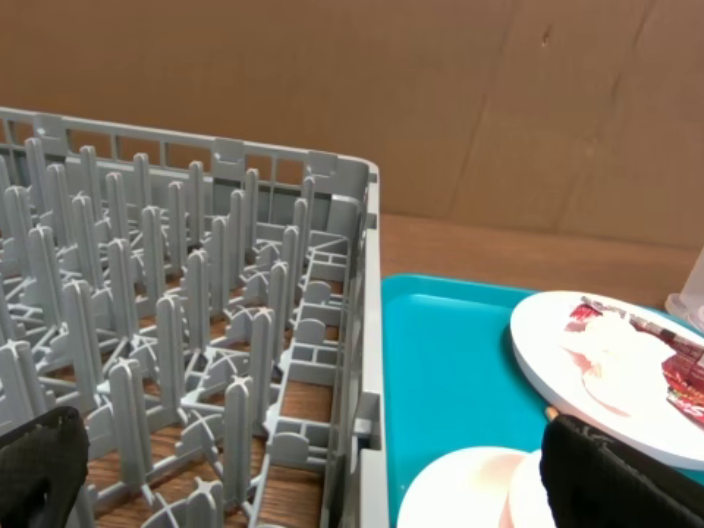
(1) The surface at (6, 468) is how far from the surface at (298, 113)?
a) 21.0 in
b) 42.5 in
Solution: a
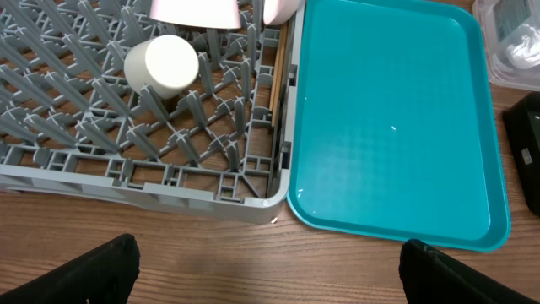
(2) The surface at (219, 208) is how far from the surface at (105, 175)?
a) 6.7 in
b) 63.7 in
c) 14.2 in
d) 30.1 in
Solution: a
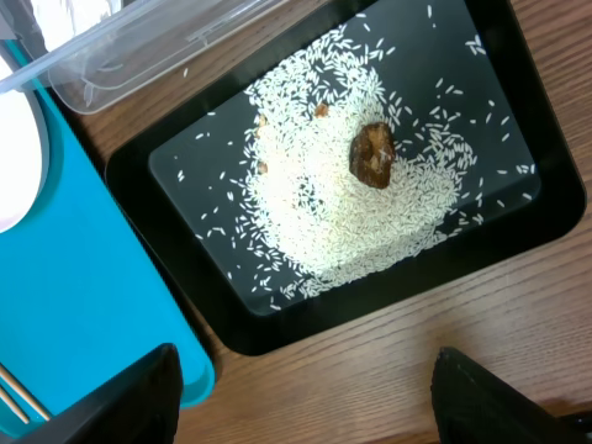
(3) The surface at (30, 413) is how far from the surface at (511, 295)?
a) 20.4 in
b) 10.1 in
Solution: a
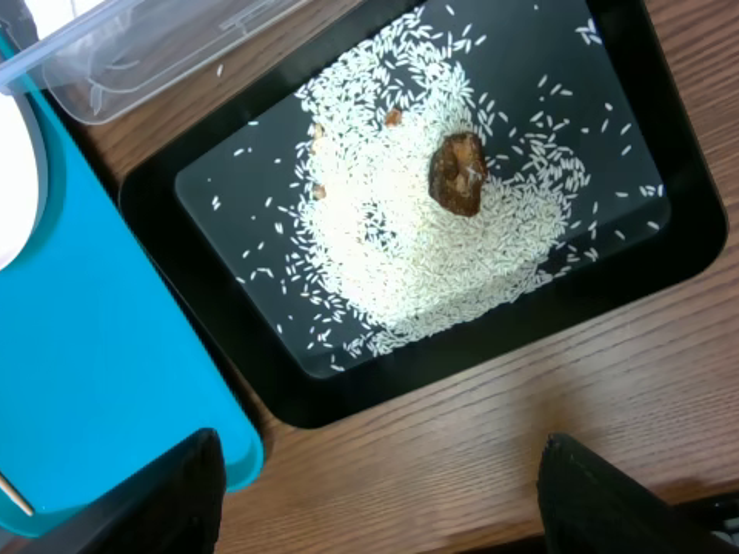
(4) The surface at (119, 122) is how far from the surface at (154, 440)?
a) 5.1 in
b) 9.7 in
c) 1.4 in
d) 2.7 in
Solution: b
